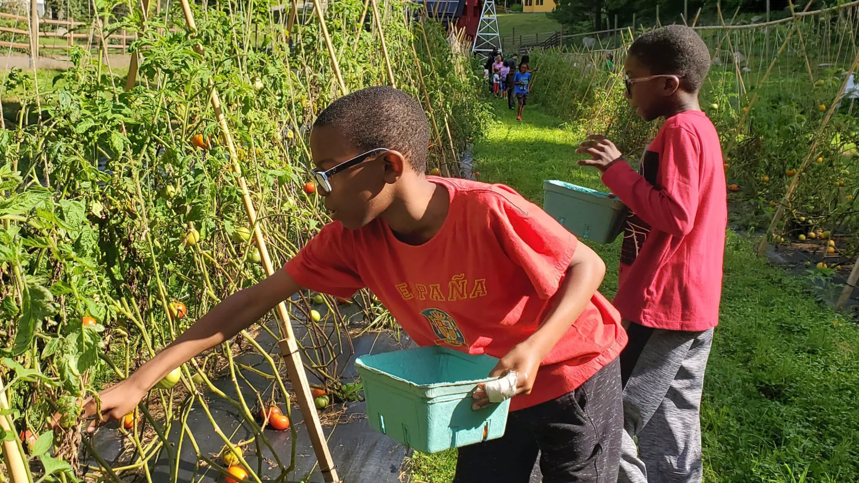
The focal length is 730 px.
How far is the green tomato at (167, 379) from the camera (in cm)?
165.3
